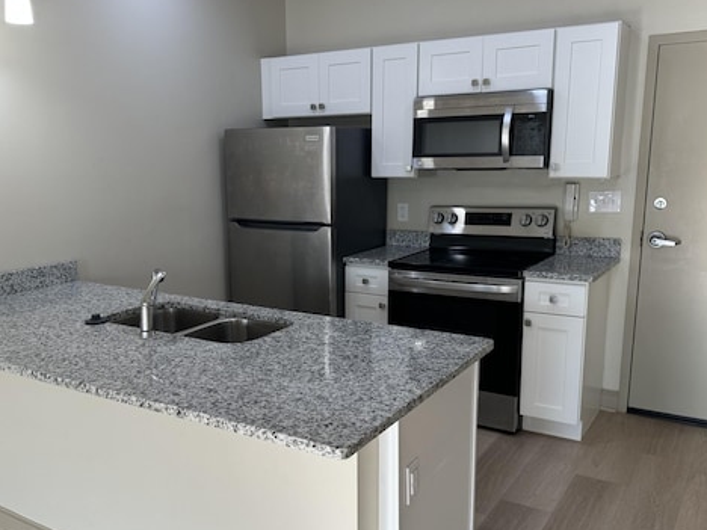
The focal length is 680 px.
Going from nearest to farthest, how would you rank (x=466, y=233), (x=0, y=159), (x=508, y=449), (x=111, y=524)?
(x=111, y=524) → (x=0, y=159) → (x=508, y=449) → (x=466, y=233)

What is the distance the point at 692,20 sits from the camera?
3520 millimetres

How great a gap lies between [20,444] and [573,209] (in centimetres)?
299

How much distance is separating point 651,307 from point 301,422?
2.84 meters

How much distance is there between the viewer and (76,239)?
3.20 meters

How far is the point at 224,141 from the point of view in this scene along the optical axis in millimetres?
4034

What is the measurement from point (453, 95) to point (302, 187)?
94 centimetres

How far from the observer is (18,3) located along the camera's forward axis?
2434 millimetres

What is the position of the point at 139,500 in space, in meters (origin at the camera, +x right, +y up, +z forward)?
(-0.68, -0.75, 2.12)

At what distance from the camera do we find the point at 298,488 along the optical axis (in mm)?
1770

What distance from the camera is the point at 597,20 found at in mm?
3709

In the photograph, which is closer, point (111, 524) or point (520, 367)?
point (111, 524)

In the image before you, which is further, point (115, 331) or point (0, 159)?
point (0, 159)

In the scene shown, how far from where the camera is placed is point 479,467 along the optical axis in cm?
324

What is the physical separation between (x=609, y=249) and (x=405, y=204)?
123 cm

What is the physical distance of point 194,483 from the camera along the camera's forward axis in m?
1.97

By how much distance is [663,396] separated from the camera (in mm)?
3812

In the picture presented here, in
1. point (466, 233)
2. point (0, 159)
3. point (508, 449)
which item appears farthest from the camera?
point (466, 233)

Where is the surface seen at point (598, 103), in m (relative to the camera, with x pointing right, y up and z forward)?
(1.17, 0.77, 3.40)

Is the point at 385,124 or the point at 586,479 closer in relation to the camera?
the point at 586,479

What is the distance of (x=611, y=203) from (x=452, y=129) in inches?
37.4

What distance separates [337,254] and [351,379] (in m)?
2.11

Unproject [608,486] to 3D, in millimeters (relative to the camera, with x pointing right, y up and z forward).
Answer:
(1118, -980, 3045)
